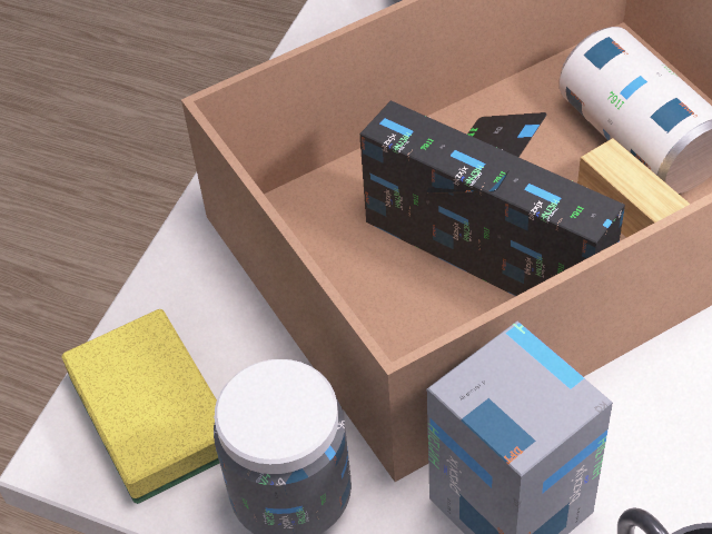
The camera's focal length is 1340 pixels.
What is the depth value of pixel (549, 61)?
About 105.8 cm.

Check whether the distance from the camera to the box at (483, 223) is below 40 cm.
no

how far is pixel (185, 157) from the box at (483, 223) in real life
Around 133.1 cm.

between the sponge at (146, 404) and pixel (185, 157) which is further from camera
Pixel (185, 157) is the more distant one.

